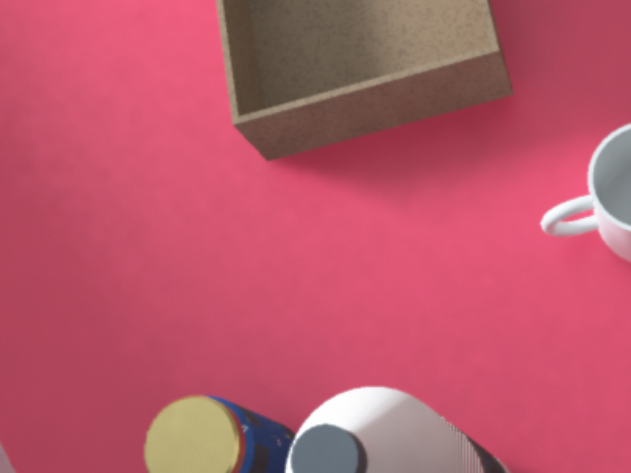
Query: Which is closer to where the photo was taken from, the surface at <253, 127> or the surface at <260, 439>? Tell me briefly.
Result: It looks like the surface at <260, 439> is nearer.
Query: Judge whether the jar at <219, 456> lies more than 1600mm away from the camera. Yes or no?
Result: No.
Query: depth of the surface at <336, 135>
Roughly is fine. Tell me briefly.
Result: About 849mm.
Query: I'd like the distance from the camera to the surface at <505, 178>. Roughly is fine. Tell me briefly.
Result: Close to 811mm.
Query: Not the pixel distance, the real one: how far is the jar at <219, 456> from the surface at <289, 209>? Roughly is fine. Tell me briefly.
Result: I get 243mm.
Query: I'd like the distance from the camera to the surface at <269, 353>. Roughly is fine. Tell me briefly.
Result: Approximately 826mm.
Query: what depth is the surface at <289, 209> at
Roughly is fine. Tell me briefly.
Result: I'd estimate 857mm.
